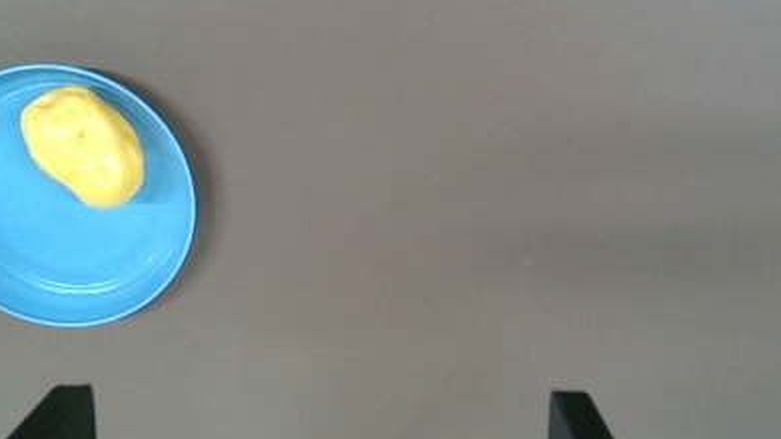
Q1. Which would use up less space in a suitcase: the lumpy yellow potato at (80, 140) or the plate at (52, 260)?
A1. The lumpy yellow potato

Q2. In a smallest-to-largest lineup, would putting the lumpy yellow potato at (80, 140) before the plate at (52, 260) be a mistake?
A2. No

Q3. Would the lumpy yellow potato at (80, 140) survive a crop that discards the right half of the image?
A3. Yes

